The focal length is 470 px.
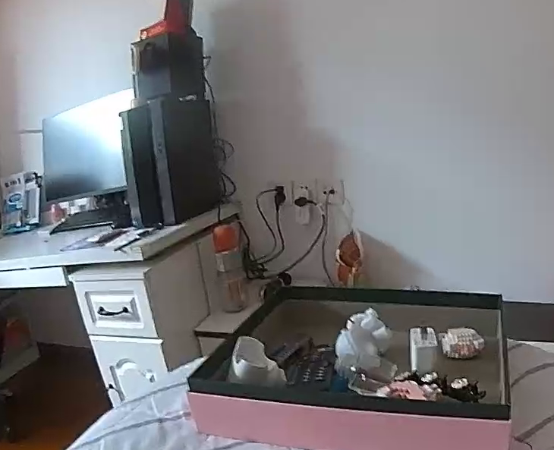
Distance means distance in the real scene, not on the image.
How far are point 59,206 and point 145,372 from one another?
1042mm

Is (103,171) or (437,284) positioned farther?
(103,171)

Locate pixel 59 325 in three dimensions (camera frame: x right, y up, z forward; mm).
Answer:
(-1164, -456, 2246)

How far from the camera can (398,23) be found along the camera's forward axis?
4.330 ft

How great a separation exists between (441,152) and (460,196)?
0.15 metres

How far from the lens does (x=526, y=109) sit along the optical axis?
1.22 meters

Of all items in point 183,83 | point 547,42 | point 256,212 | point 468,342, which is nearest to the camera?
point 468,342

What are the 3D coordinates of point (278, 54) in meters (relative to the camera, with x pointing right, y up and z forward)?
(-0.018, 0.565, 1.481)

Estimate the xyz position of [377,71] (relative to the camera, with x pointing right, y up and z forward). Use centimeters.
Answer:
(28.4, 48.1, 137.1)

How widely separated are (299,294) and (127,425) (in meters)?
0.27

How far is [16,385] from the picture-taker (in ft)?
6.77

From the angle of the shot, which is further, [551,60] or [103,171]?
[103,171]

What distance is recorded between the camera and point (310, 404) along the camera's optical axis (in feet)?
1.15

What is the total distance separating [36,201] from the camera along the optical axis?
2015 mm

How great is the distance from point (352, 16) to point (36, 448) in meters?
1.89

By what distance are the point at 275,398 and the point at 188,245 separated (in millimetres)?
1020

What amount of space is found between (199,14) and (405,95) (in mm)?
793

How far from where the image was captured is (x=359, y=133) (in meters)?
1.43

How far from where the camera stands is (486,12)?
1208mm

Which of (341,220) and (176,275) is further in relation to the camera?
(341,220)

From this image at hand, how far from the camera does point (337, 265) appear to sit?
5.040 ft

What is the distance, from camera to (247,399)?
1.229 feet

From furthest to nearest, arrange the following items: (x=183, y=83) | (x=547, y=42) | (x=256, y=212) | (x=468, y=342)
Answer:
(x=256, y=212) → (x=183, y=83) → (x=547, y=42) → (x=468, y=342)
